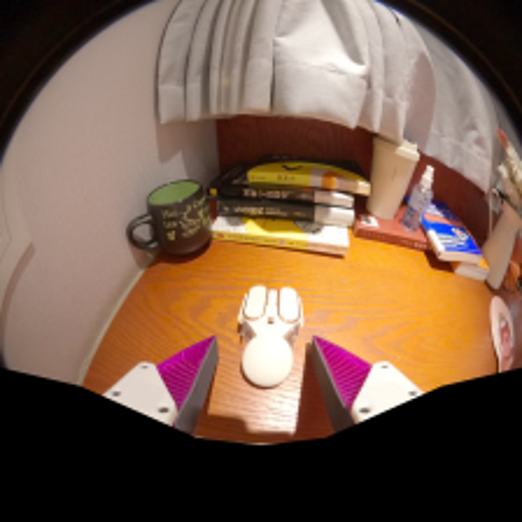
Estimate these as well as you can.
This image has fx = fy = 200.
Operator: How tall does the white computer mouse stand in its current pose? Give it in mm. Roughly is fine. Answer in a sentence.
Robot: It stands 32 mm high.
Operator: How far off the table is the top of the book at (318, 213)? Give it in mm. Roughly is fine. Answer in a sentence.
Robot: Its top is 55 mm up.
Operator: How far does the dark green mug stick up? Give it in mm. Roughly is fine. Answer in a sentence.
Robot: Its top is 97 mm up.
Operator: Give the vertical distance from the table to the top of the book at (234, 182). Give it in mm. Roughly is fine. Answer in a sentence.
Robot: It reaches 79 mm.
